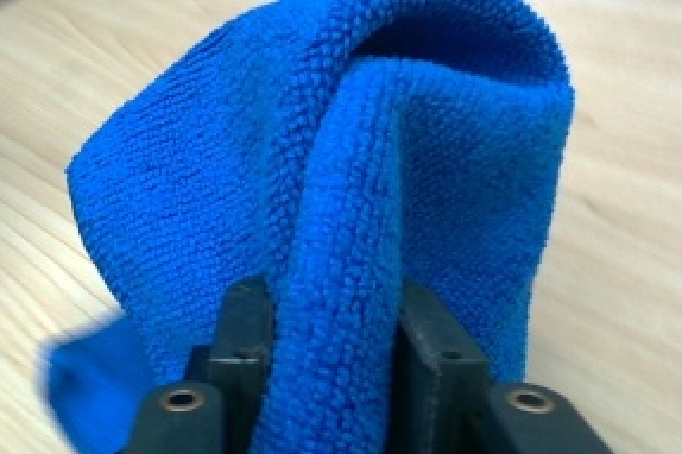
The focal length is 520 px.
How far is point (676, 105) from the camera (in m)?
0.22
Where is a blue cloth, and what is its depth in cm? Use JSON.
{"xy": [331, 160], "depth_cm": 8.5}
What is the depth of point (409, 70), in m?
0.09
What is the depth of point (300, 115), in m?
0.09
